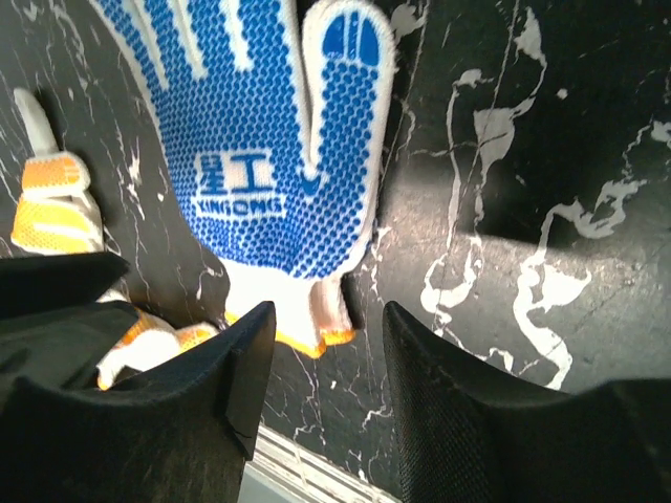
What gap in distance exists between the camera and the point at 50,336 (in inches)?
5.60

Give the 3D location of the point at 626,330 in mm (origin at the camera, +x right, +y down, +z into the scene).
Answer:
(103, 27, 145)

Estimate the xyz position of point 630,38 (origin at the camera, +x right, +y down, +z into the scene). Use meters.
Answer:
(0.079, -0.058, 0.109)

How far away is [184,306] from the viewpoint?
32.0 cm

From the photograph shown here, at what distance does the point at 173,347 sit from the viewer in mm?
297

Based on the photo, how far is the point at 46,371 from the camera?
0.147 metres

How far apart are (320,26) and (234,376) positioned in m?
0.119

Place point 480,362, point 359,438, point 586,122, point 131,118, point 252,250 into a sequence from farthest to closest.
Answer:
point 359,438, point 131,118, point 252,250, point 586,122, point 480,362

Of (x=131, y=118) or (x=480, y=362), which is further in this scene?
(x=131, y=118)

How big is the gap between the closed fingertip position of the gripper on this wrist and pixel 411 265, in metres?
0.052

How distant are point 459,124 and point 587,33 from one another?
4.3cm

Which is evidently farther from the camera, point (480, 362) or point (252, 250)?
point (252, 250)

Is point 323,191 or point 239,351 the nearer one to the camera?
point 239,351

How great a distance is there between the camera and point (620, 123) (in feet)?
0.388

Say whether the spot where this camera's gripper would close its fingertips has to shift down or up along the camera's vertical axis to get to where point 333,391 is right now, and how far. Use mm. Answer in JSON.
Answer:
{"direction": "down", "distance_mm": 67}

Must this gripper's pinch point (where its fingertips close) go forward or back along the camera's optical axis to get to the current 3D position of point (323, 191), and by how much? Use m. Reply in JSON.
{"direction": "forward", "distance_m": 0.022}

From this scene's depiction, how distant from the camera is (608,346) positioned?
0.495 feet

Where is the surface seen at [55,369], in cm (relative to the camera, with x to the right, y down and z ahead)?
(-10.3, 4.1, 14.9)

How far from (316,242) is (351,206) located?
0.023 meters

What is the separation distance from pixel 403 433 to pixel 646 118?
4.38 inches

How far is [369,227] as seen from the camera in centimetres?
17.6

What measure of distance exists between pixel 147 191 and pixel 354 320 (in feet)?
0.540

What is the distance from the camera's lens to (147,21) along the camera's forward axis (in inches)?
7.24

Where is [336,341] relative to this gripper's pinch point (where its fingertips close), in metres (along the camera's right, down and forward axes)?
(0.002, 0.025, 0.067)

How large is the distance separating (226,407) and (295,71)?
0.404 ft

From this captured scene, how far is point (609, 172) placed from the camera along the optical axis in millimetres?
125

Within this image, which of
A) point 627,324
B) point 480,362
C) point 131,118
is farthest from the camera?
point 131,118
